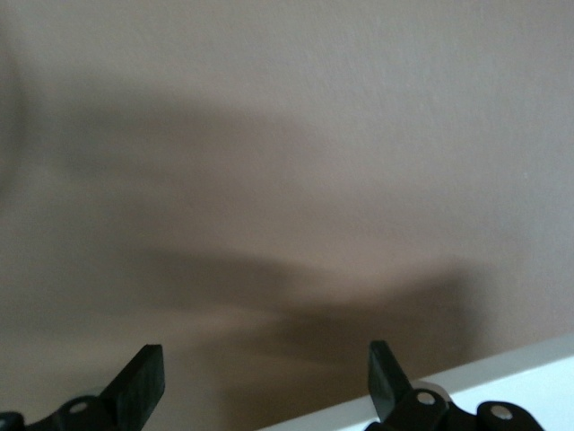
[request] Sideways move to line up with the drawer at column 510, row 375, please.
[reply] Right 3.7 in
